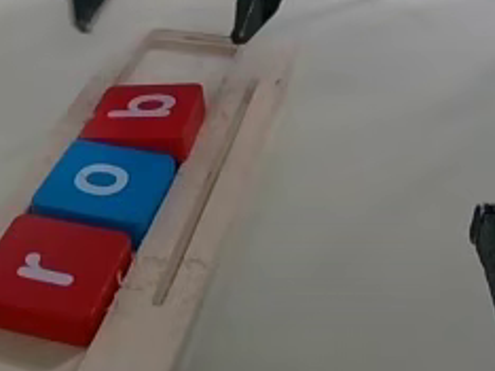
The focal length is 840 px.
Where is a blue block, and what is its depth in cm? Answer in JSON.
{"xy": [100, 183], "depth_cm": 22.8}
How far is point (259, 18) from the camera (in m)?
0.264
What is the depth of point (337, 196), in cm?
24.4
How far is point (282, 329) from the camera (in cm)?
20.3
